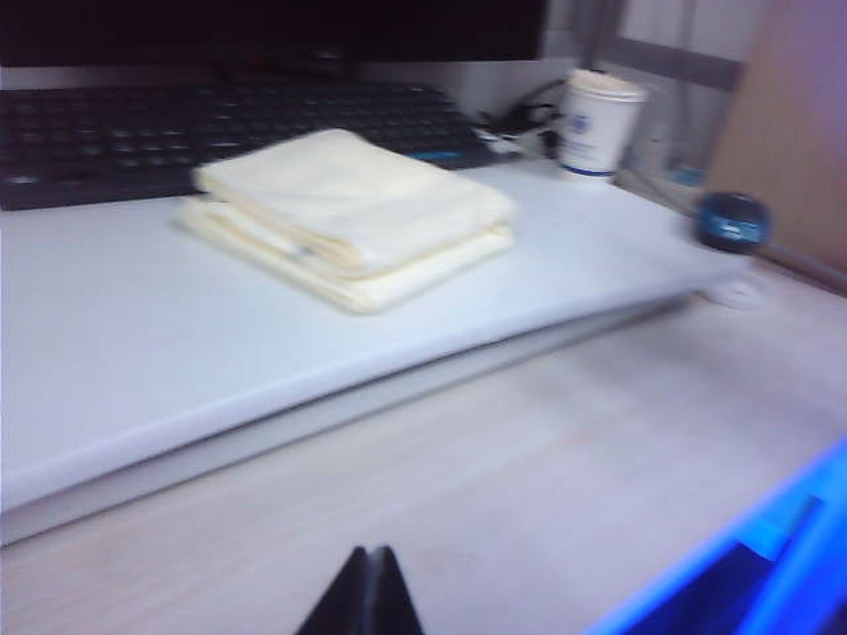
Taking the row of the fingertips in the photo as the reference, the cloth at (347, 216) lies above it.
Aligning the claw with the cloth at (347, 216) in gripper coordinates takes 50 millimetres left and 50 millimetres down.
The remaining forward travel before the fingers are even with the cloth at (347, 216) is 304 millimetres.
